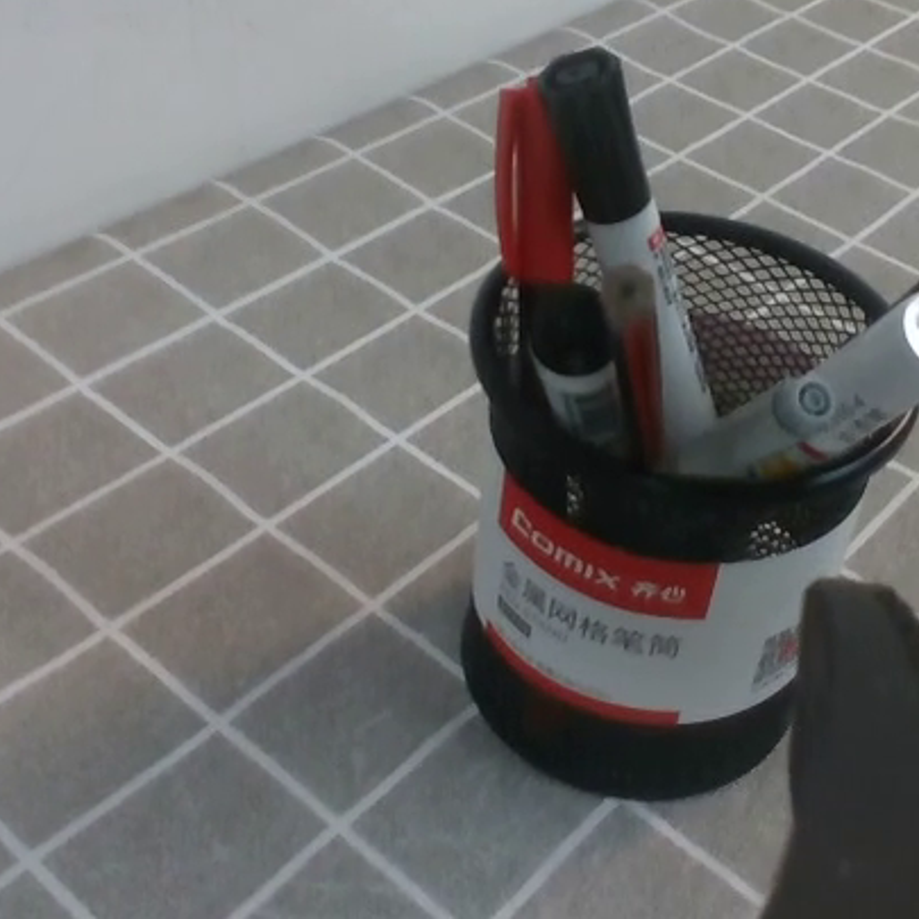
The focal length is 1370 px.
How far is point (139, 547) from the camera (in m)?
0.35
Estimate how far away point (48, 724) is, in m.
0.31
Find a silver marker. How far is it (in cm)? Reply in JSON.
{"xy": [872, 377], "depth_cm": 22.5}
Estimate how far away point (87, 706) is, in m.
0.31
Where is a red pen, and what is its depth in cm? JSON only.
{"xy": [532, 205], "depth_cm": 27.2}
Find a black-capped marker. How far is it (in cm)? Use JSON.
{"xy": [611, 216], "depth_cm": 27.1}
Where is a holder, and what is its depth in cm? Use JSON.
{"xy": [622, 591], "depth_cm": 26.3}
